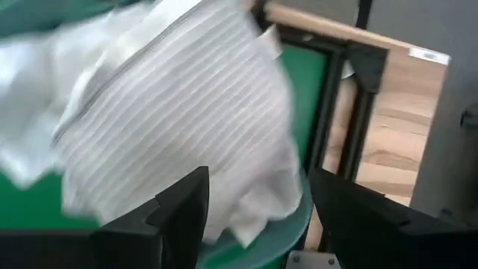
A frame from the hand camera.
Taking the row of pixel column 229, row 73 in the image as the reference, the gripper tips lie below it.
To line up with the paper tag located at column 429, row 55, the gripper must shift right.
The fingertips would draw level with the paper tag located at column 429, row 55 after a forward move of 0.279 meters.
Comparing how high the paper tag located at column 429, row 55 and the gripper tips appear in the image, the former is higher.
